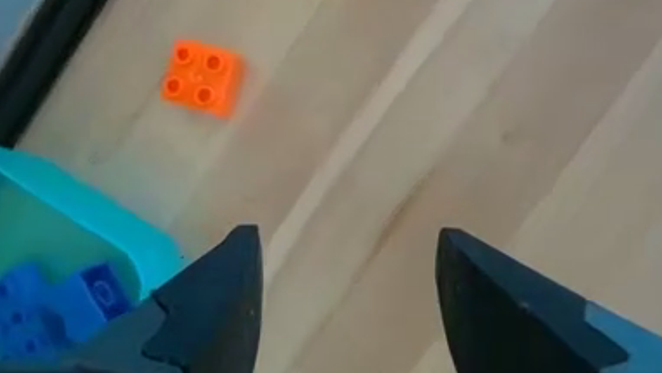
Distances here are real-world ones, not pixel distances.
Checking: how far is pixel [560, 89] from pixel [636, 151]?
4.5 cm

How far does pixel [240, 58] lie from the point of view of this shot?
28.0 cm

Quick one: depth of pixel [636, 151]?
26.6 cm

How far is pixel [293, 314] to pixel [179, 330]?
22.4 cm

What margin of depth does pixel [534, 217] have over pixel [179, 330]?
20.5 cm

